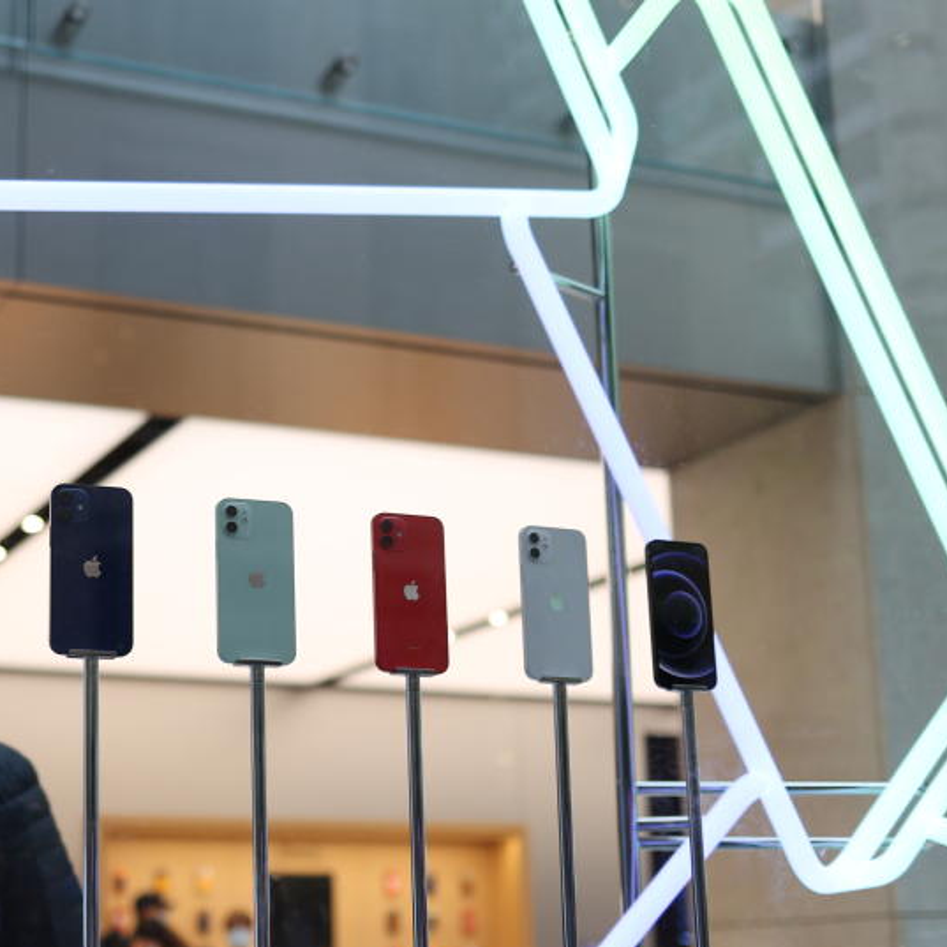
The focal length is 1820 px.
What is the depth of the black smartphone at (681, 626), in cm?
194.3
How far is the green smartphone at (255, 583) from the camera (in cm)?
188.9
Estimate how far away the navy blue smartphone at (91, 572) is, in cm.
170.6
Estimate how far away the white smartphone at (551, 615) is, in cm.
210.0
